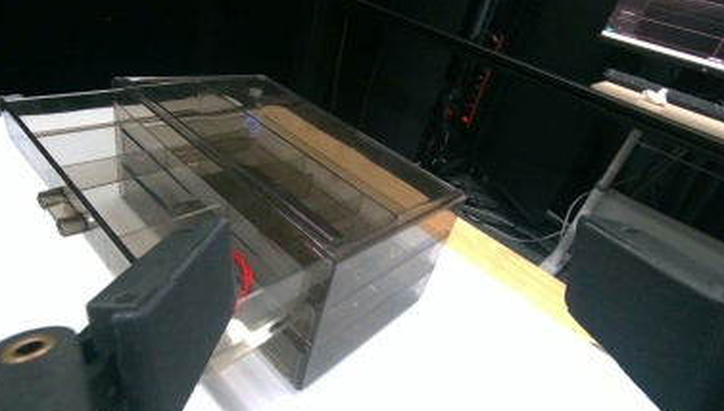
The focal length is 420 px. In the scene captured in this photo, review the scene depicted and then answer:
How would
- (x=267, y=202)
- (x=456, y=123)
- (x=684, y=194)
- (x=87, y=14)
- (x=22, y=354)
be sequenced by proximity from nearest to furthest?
(x=22, y=354) < (x=267, y=202) < (x=87, y=14) < (x=684, y=194) < (x=456, y=123)

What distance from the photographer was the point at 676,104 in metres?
1.092

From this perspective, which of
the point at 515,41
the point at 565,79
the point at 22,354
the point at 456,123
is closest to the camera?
the point at 22,354

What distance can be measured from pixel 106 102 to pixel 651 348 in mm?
340

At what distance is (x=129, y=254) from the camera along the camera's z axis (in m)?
0.175

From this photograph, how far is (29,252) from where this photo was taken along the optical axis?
282mm

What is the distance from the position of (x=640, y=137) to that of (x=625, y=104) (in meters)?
0.576

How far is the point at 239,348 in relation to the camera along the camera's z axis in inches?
7.07

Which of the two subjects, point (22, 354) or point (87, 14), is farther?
point (87, 14)

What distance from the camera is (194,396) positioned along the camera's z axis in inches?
8.98

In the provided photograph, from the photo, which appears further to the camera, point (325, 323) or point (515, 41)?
point (515, 41)

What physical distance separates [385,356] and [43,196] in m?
0.219

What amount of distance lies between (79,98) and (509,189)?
181.5 cm

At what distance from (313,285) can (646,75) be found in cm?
166.7

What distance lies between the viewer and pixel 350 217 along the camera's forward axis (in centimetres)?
33.6

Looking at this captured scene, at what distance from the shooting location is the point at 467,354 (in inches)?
11.97

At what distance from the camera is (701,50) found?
1.196m

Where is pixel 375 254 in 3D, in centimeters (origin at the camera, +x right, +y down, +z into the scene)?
(0.7, 2.6, 22.2)

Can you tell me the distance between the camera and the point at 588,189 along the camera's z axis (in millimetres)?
1626

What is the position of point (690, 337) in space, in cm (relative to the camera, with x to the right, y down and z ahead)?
(5.4, 2.2, 6.7)

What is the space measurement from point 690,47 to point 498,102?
747 millimetres

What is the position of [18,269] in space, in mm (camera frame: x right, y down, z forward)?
(-223, 42, 268)

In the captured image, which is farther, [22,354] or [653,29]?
[653,29]
